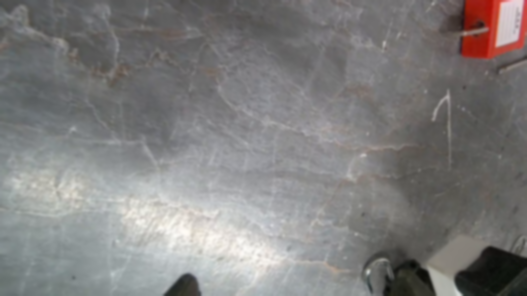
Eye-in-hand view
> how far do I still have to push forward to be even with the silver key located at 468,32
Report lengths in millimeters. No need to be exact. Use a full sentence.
Moving straight along its axis, the tool tip reaches the level of the silver key located at 468,32 after 125 mm.
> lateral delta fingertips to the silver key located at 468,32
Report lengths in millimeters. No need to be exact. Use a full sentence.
In the left-right direction, the silver key located at 468,32 is displaced from the claw by 112 mm right.
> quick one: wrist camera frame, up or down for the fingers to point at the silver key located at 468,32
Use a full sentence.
To point straight at the silver key located at 468,32, the robot's hand shifts in its camera picture up.
